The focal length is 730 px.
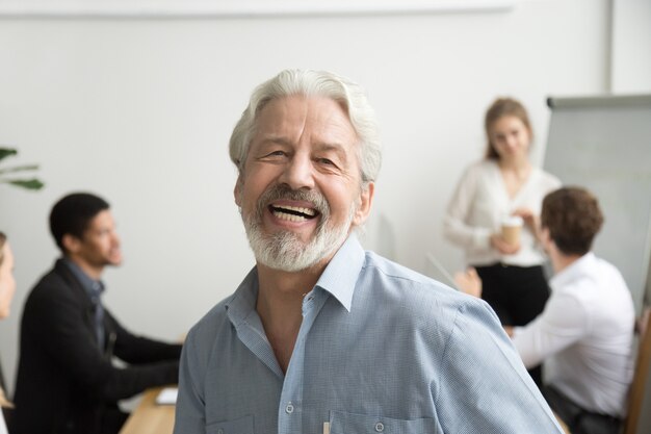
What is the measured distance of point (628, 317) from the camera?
7.41 feet

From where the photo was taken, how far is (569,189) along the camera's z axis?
235cm

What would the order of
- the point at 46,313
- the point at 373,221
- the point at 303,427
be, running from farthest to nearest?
1. the point at 373,221
2. the point at 46,313
3. the point at 303,427

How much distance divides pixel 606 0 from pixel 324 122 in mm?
3073

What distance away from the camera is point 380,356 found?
40.5 inches

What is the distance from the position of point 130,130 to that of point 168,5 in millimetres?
657

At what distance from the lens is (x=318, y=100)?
110 centimetres

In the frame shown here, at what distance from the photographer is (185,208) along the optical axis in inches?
146

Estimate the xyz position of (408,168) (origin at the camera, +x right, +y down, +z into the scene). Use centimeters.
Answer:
(42, -25, 370)

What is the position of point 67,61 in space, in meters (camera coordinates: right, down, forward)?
(-1.32, -0.79, 3.70)

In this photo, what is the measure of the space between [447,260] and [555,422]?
9.09ft

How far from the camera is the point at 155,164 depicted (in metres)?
3.74

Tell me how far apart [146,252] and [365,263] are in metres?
2.81

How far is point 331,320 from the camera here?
108cm

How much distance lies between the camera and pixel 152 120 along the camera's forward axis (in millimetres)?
3707

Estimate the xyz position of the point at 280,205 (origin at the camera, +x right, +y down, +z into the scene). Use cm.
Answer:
(-7, -2, 109)

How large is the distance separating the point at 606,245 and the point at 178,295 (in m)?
2.09

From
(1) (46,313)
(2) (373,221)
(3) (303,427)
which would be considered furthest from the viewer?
(2) (373,221)

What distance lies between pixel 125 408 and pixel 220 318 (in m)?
2.74

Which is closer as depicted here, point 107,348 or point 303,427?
point 303,427

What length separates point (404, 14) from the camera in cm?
362

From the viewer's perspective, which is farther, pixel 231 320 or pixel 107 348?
pixel 107 348

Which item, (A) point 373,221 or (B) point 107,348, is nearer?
(B) point 107,348
